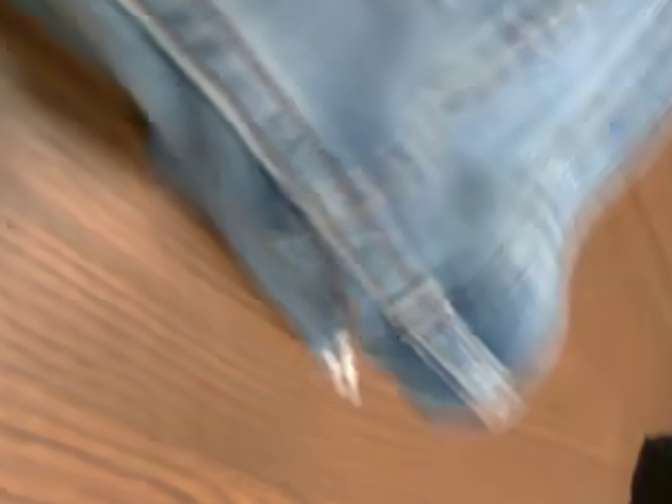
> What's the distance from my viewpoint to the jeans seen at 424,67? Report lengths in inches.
About 5.7 in from the camera.
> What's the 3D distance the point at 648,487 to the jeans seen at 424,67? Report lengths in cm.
Approximately 8.6 cm.
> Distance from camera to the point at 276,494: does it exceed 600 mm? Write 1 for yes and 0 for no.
0
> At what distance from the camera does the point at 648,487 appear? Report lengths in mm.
The depth is 95 mm.
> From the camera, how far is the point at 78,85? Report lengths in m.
0.160 m from the camera.
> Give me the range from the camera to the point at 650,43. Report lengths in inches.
Estimated at 7.9 in.
